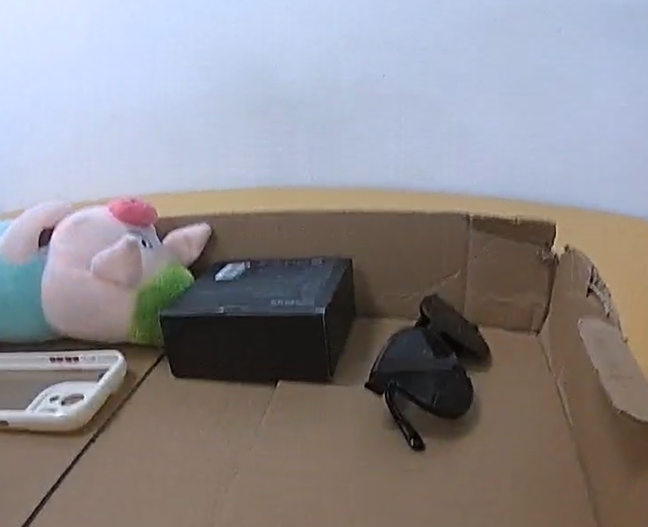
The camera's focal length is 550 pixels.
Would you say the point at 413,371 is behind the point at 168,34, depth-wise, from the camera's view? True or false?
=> False
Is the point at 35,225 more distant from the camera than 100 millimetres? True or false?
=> True
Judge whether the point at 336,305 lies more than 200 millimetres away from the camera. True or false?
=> True
